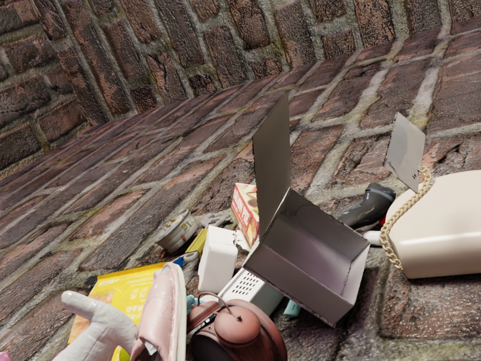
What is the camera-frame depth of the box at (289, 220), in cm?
78.0
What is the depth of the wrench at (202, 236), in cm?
118.9
